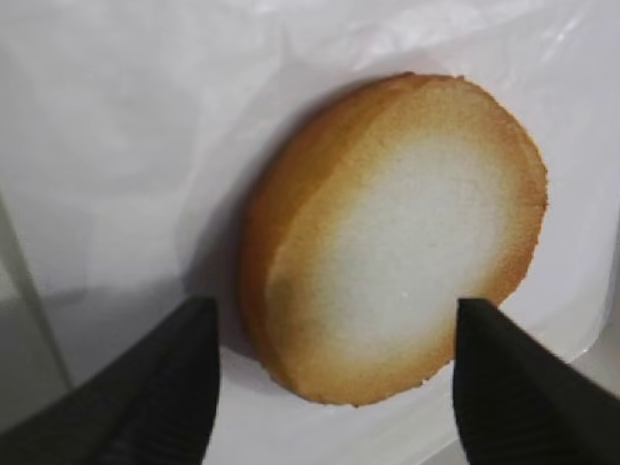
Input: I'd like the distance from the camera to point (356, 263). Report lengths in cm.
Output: 15.3 cm
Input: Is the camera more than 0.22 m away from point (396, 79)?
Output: No
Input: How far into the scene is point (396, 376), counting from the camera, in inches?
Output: 7.1 in
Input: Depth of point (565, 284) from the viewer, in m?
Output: 0.245 m
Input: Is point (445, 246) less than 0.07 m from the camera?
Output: No
